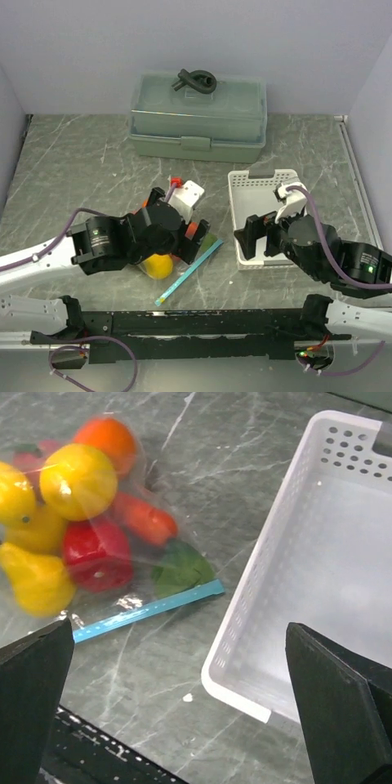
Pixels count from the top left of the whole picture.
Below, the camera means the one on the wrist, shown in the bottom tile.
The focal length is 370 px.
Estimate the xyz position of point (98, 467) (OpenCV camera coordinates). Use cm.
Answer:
(-9.9, -12.2, 36.8)

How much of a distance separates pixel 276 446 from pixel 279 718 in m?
0.32

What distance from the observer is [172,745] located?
0.38 metres

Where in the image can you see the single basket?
[244, 593]

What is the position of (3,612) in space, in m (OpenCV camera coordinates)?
(-0.238, 0.030, 0.450)

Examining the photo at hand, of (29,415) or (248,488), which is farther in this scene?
(29,415)

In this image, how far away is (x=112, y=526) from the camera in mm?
382

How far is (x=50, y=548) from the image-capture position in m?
0.40

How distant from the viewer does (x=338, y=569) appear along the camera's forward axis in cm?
39.6

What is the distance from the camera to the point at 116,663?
1.345 feet

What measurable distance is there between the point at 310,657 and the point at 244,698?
193 millimetres

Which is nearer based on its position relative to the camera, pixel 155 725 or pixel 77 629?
pixel 155 725

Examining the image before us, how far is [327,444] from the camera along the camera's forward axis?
386 millimetres

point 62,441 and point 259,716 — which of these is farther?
point 62,441

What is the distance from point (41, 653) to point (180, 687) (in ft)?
0.94

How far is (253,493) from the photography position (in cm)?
43.9

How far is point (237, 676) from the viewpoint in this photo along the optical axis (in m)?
0.38

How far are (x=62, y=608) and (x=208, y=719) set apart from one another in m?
0.20
